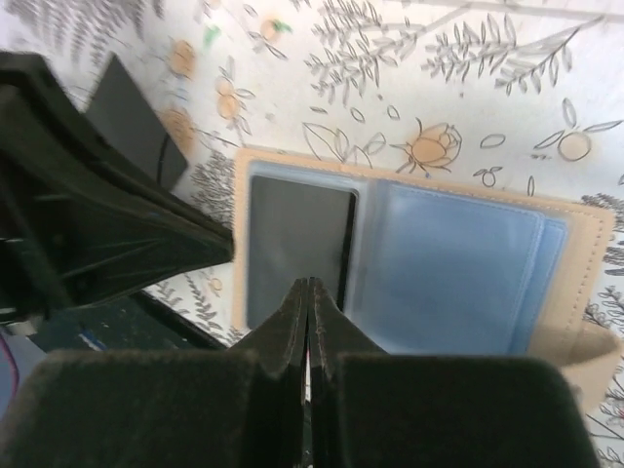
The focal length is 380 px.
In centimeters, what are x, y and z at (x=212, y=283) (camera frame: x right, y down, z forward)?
(-6.1, 2.7, 23.2)

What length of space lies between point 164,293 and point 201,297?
0.035m

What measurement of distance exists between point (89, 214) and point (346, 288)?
0.115 meters

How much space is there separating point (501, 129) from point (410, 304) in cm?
7.7

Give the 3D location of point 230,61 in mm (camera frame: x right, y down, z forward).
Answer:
(-40, -86, 187)

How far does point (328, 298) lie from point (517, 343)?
79 millimetres

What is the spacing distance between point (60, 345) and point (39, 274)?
0.817 ft

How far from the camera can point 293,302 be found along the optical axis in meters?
0.115

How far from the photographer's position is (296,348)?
0.082 meters

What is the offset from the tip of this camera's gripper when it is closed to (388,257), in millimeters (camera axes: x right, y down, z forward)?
(34, -11, 12)

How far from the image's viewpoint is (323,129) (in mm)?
171

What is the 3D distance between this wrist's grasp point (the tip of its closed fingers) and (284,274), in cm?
4.5

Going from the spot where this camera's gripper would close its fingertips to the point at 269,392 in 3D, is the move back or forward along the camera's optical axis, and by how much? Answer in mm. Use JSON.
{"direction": "back", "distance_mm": 107}

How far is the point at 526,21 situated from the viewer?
4.96 inches

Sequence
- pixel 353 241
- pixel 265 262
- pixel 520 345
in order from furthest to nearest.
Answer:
pixel 265 262 > pixel 353 241 > pixel 520 345

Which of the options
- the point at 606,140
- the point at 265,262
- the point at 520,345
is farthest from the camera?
the point at 265,262

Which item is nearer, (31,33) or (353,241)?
(353,241)

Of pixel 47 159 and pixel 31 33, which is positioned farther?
pixel 31 33

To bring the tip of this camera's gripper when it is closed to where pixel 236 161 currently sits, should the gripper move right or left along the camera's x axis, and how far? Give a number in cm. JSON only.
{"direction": "left", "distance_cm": 3.8}

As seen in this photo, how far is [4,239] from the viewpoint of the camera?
14.5cm

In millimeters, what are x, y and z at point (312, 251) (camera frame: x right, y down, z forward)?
(0, 6, 181)

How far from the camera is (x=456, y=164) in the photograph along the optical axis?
14.8 cm

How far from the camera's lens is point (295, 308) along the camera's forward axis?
110 mm

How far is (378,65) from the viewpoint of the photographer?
0.501 feet

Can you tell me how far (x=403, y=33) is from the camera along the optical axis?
145mm

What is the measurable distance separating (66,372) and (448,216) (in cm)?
13.6

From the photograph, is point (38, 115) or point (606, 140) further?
point (38, 115)
